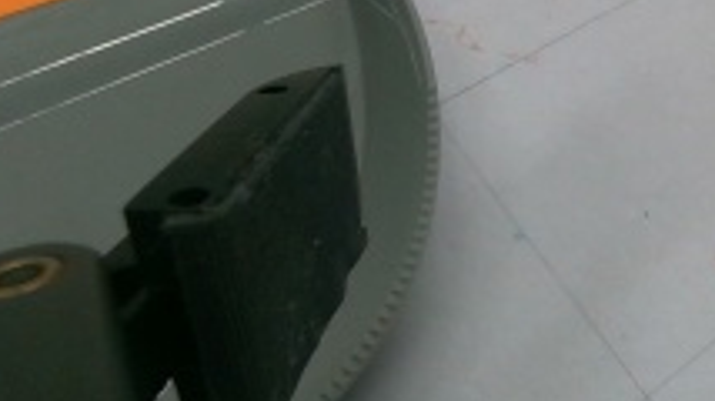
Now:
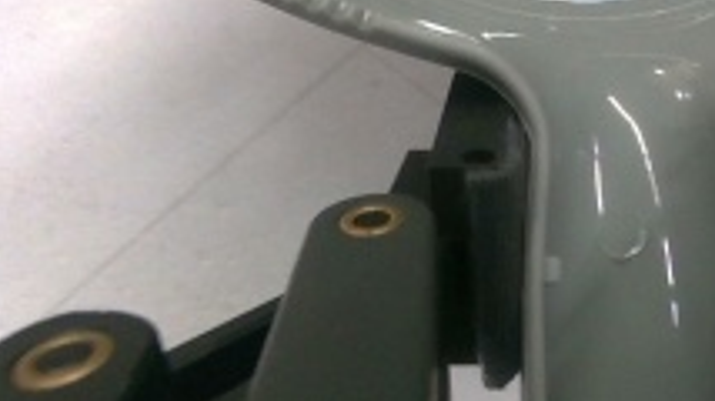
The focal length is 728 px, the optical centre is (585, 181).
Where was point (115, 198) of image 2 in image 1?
hidden
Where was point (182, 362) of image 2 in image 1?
on the gripper
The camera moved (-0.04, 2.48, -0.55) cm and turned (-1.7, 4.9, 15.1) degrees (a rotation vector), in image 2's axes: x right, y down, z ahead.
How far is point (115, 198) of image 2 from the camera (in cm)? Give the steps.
Same point in image 1: hidden, so can't triangulate
Estimated depth ~ 16.8 cm
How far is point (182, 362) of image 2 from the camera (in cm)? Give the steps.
Same point in image 1: it moves with the camera, so can't triangulate
Estimated depth ~ 6.8 cm
